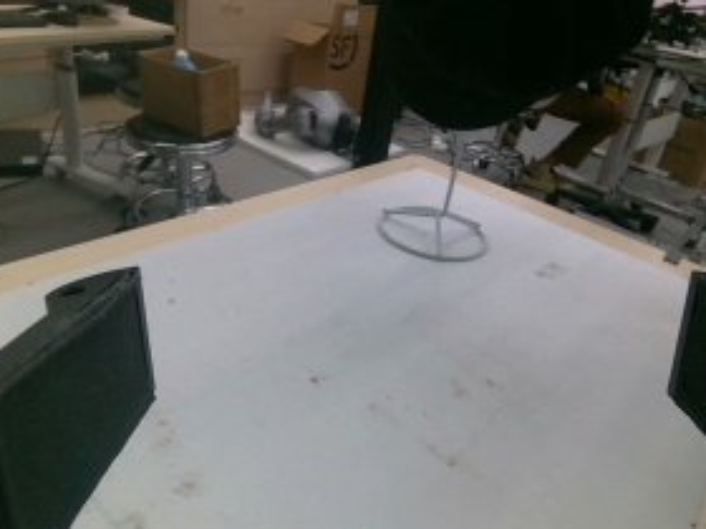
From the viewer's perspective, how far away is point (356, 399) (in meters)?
0.418

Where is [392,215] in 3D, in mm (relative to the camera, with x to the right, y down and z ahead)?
(51, -65, 723)

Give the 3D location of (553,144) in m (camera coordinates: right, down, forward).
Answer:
(1.108, -0.662, 3.012)

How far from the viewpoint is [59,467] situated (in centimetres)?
6.6

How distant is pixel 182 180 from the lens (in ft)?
5.747

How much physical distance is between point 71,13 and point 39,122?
0.990 metres

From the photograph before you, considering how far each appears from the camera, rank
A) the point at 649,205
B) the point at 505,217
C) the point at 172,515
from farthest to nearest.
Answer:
1. the point at 649,205
2. the point at 505,217
3. the point at 172,515

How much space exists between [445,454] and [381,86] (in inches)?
60.18

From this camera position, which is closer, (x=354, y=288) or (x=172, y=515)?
(x=172, y=515)

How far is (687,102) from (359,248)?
364.0 cm

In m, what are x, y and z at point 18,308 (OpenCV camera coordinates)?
(-0.278, 0.037, 0.454)

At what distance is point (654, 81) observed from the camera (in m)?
2.739

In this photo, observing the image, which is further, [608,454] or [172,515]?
[608,454]

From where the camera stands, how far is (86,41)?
5.077 feet

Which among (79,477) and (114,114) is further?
(114,114)

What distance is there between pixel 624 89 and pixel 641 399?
3.068 metres

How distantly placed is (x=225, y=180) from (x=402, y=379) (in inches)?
83.52

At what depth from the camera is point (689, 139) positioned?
11.280 feet

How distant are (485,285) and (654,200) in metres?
2.858

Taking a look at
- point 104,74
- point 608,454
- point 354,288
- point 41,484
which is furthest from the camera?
point 104,74

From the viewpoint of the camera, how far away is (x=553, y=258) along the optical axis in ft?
2.258

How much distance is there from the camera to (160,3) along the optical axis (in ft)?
8.935

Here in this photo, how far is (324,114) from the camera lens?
9.252 feet
